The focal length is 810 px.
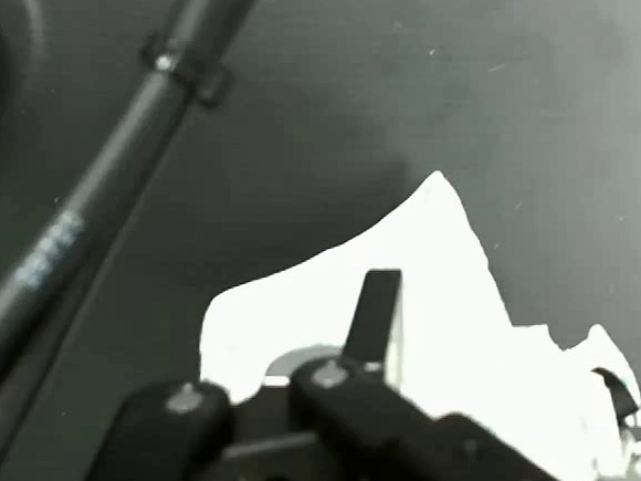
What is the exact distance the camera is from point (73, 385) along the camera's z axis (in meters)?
0.423

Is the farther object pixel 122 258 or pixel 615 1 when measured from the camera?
pixel 122 258

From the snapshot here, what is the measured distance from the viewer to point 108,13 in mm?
367

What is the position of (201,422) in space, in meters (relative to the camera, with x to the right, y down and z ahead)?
(-0.014, 0.023, 0.108)

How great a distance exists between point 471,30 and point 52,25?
179 mm

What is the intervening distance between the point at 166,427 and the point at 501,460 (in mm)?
43

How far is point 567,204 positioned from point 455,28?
3.75 inches

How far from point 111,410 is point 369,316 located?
315mm

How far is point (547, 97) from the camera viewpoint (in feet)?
1.149

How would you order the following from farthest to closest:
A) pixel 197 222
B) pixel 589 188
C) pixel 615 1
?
pixel 197 222, pixel 589 188, pixel 615 1

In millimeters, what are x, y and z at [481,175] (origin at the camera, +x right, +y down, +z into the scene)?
(73, -30, 364)

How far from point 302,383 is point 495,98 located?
263 mm

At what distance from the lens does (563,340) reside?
382 millimetres

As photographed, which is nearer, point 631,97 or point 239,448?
point 239,448

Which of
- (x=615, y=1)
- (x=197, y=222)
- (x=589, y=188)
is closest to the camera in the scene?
(x=615, y=1)

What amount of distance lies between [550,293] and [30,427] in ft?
0.860

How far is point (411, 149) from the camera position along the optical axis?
0.365 meters

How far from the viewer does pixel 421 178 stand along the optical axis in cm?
36.9

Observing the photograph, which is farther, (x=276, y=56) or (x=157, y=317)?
(x=157, y=317)

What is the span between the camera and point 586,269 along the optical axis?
1.214 feet

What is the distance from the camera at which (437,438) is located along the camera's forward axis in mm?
95

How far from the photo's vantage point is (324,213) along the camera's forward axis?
0.380m

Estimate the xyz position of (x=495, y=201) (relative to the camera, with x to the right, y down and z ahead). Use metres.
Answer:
(0.081, -0.018, 0.367)
